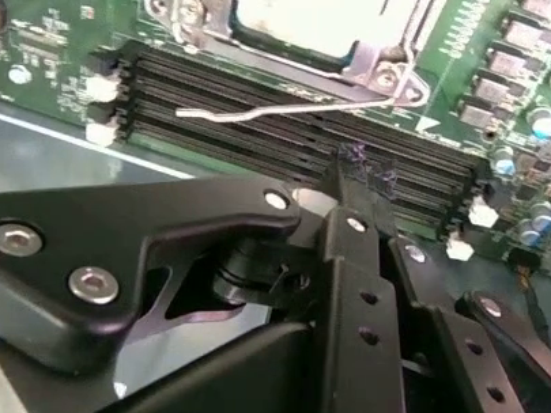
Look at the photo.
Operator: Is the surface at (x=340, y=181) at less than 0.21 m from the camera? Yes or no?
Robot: Yes.
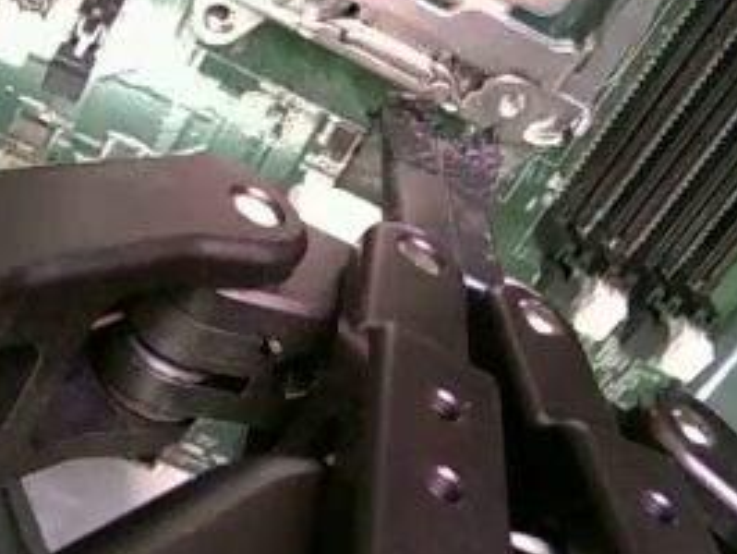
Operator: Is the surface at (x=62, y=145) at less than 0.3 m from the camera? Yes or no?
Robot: Yes.
